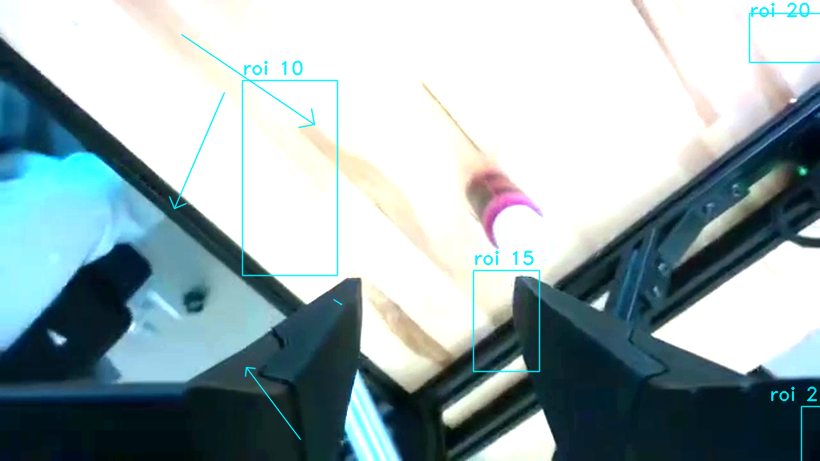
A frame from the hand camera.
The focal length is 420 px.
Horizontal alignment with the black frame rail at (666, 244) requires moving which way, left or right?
right
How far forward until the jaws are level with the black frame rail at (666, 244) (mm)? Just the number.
160
